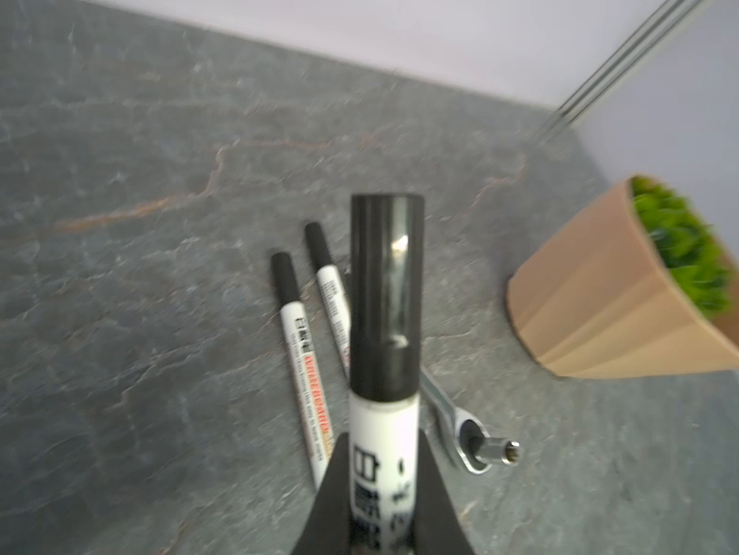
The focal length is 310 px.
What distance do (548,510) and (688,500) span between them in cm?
18.4

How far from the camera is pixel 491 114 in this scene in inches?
18.03

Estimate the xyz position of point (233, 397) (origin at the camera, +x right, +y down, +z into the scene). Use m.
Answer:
(-0.074, 0.061, 0.171)

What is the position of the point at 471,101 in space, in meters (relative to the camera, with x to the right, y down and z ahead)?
(0.148, -0.238, 0.448)

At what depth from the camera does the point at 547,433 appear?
0.252 metres

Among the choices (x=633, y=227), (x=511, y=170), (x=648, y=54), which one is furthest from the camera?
(x=648, y=54)

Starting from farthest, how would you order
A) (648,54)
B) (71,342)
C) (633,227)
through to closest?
1. (648,54)
2. (633,227)
3. (71,342)

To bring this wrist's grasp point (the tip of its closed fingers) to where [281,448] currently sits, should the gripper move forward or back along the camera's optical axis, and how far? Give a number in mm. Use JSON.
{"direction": "forward", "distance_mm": 75}

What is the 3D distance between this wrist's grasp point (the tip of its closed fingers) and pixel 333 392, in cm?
10.4

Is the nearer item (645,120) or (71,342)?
(71,342)

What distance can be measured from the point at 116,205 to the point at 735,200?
2.442ft

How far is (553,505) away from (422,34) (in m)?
0.471

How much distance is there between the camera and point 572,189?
1.532 ft

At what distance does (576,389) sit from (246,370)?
286 mm

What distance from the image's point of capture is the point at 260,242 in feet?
0.708

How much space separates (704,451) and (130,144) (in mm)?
588

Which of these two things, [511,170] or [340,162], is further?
[511,170]

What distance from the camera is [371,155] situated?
0.993 ft

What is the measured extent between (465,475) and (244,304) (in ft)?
0.584

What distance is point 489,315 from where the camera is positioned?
28.0 centimetres

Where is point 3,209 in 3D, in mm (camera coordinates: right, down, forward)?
(-190, -33, 162)

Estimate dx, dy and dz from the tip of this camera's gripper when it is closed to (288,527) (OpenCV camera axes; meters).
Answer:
(-0.041, 0.068, 0.062)

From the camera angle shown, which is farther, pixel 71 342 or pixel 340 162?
pixel 340 162

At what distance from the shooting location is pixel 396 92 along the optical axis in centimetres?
37.1

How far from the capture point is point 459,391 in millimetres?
234

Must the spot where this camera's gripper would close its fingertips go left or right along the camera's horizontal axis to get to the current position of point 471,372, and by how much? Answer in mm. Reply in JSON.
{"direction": "right", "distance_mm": 80}

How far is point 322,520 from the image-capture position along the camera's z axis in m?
0.068
